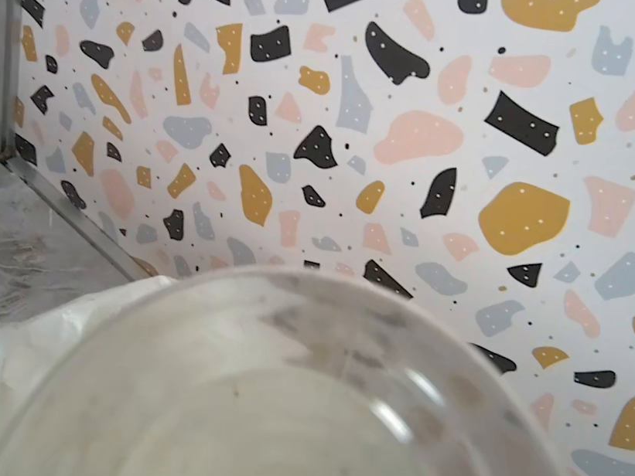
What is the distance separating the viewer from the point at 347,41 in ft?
1.43

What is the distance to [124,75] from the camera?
552 mm

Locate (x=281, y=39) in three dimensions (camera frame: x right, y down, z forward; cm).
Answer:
(-3.4, -16.4, 45.8)

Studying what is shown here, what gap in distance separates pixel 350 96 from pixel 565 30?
0.16 meters

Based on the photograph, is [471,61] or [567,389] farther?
[567,389]

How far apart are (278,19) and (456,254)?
0.25 meters

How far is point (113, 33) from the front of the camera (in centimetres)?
53.7

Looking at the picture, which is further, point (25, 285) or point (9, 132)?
point (9, 132)

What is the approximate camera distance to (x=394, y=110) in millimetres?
441

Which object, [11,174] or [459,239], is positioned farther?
[11,174]

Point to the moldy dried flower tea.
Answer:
[295,324]

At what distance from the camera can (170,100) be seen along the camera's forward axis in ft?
1.77

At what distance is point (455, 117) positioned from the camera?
422 millimetres

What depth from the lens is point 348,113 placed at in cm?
46.1

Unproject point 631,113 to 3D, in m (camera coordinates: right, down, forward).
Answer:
(0.210, -0.079, 0.373)

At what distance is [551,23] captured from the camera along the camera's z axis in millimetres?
371

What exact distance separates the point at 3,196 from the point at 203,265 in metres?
0.27
